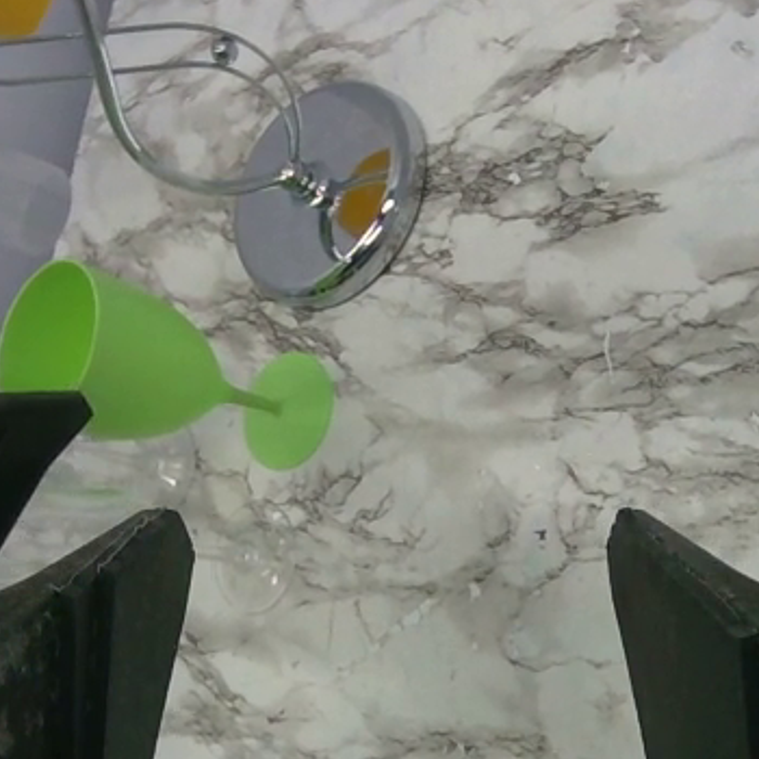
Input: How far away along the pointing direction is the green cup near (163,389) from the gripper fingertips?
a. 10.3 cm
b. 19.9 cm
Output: b
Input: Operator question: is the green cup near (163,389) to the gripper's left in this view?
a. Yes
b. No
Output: a
